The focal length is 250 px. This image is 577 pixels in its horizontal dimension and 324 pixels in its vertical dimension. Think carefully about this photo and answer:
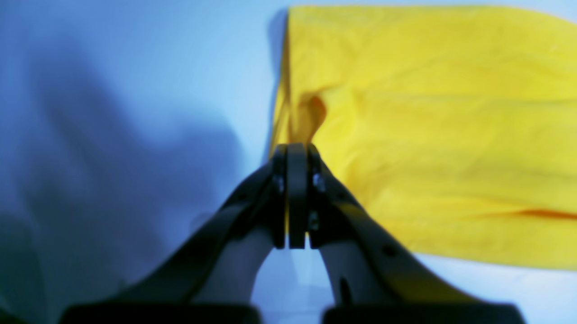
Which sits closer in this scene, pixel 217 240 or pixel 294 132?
pixel 217 240

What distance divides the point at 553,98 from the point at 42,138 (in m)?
0.413

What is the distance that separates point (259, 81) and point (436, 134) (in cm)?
14.1

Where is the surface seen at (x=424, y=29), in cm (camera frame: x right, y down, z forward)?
(9.7, -10.1, 18.0)

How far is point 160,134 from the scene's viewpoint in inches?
8.33

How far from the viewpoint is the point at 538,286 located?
16.1 cm

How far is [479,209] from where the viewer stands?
170 millimetres

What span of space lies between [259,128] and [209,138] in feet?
0.145

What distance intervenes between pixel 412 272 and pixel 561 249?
0.609ft

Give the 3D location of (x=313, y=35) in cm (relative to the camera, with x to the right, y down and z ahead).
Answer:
(1.6, -10.0, 19.0)

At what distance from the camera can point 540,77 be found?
16.7 centimetres

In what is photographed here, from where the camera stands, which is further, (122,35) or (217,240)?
(122,35)

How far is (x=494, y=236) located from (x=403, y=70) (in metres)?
0.135

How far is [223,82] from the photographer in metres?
0.205

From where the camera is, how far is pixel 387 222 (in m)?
0.181

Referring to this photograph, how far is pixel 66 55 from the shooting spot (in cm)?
22.0

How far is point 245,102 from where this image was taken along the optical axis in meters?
0.201

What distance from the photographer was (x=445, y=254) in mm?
174

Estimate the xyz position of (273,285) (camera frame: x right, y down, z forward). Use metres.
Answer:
(-0.016, 0.096, 0.194)

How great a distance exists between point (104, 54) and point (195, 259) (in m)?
0.249
